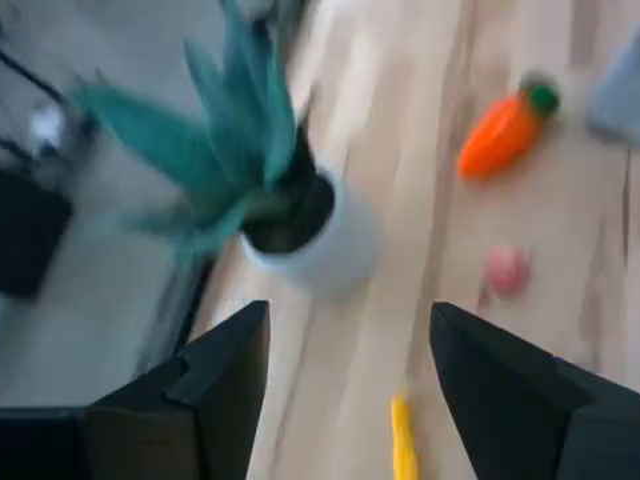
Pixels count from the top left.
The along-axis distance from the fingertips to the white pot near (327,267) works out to 22.4cm.
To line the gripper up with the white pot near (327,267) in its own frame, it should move 0.2cm to the right and 8.1cm down.
